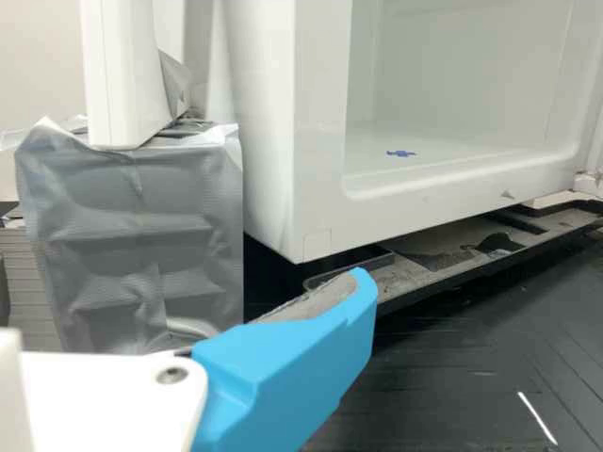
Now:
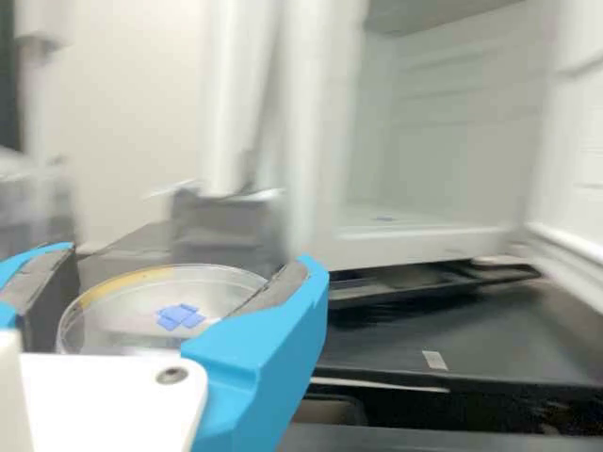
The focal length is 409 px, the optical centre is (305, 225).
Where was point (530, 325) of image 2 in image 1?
out of view
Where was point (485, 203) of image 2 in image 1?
[538, 120]
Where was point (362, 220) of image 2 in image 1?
[371, 159]
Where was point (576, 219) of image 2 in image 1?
out of view
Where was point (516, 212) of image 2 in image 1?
[586, 129]
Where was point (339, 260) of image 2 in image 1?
[349, 234]
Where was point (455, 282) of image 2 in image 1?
[520, 246]
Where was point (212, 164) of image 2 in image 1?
[96, 81]
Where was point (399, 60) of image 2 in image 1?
out of view
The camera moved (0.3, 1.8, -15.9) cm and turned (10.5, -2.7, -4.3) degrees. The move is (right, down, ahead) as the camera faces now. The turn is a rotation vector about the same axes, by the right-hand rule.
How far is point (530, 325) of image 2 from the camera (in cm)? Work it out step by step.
Same point in image 1: out of view, so can't triangulate
Estimated depth ≈ 39.1 cm
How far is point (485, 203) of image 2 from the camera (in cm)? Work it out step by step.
Same point in image 1: (538, 120)
Lens distortion: small
Corrected for the turn = (538, 120) rotated by (-10.5, 2.7, 4.3) degrees = (562, 214)
Disparity in x = 562 - 485 = 77 px
Pixels from centre = 562 - 305 = 257 px
Depth = (focal length × move right - pixels from centre × move ahead) / disparity = (409 × 0.3 - 257 × (-15.9)) / 77 = (122.7 - (-4086.3)) / 77 = 4209 / 77 = 54.7 cm
